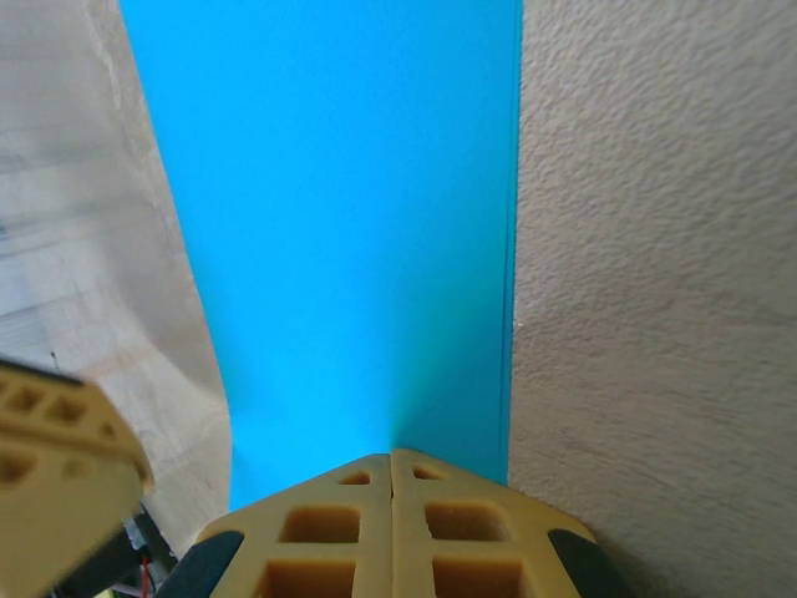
- Gripper-to-flat paper at [349, 224] alignment offset, please. No need to be exact. Reply in plain English.
- Pointing the fingers straight at the flat paper at [349, 224] calls for a shift of 8 mm to the left and 47 mm up.
- Measured only along the gripper's pointing direction, how far away from the fingertips is the flat paper at [349, 224]? No need to be exact. Reply in plain English.
- For the fingertips to be even with the flat paper at [349, 224], the arm must advance 8 mm.
